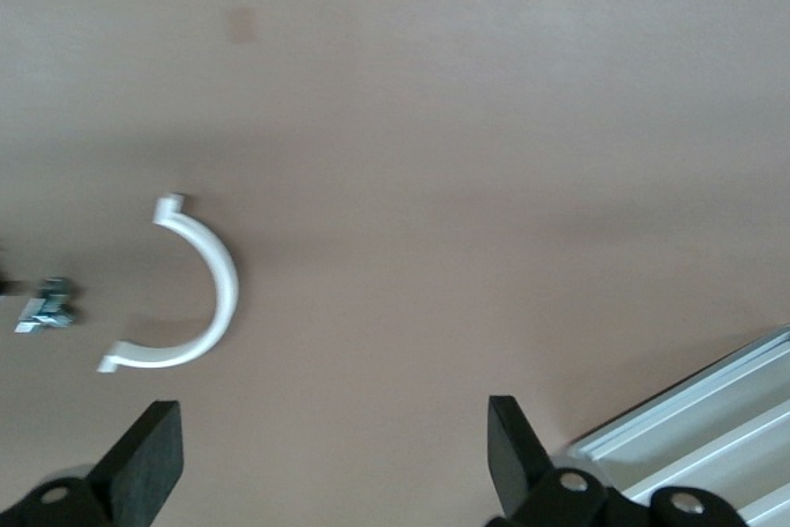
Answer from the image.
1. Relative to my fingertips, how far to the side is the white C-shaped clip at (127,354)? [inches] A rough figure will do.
9 in to the left.
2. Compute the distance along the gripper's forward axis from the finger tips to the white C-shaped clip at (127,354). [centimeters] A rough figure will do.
The white C-shaped clip at (127,354) is 35 cm ahead.
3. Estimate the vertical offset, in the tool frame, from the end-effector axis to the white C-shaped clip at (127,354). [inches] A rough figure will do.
The up/down offset of the white C-shaped clip at (127,354) from the tool axis, in the end effector's frame, is 4 in down.
